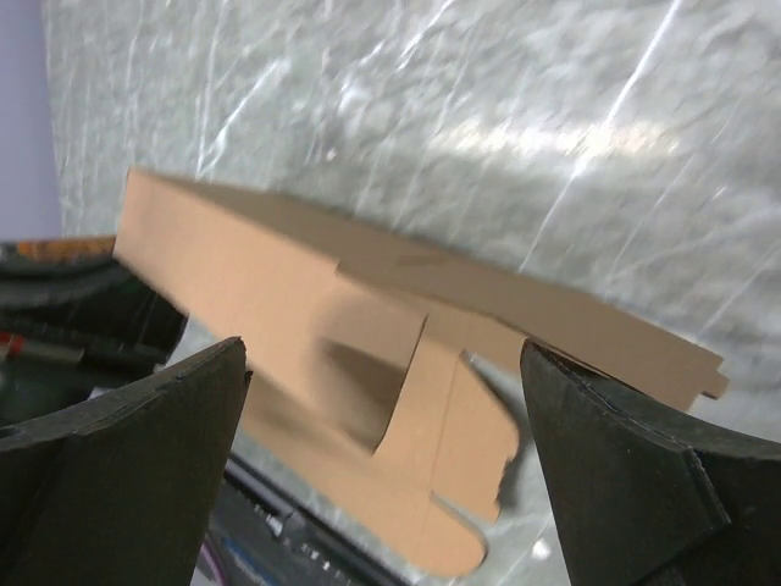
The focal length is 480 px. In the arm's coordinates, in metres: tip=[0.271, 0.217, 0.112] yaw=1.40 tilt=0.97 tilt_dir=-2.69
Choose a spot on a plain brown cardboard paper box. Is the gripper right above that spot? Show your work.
Plain brown cardboard paper box: at (356, 316)
Where the gripper would land: (419, 338)
Offset right in the image ≈ -0.026 m
Offset up in the image ≈ 0.005 m
Image right, in the arm's axes = (cos(yaw), sin(yaw)) = (cos(1.40), sin(1.40)) = (0.170, 0.985)
Image up, in the arm's axes = (-sin(yaw), cos(yaw)) = (-0.985, 0.170)
Move = offset right × image right + offset up × image up = -0.026 × (0.170, 0.985) + 0.005 × (-0.985, 0.170) = (-0.009, -0.025) m
Target = tip + move = (0.271, 0.217) + (-0.009, -0.025) = (0.262, 0.192) m
Distance to move = √((-0.009)² + (-0.025)²) = 0.027 m
Lined up (within 0.02 m)? 0.027 ≥ 0.02, so no
